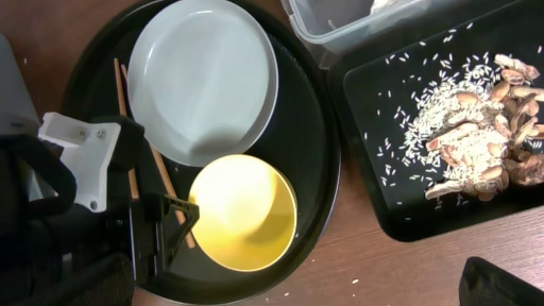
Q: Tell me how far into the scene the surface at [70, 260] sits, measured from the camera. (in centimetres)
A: approximately 23.8 centimeters
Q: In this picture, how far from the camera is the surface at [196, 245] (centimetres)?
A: approximately 42.9 centimeters
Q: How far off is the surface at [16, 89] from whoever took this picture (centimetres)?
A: approximately 48.4 centimeters
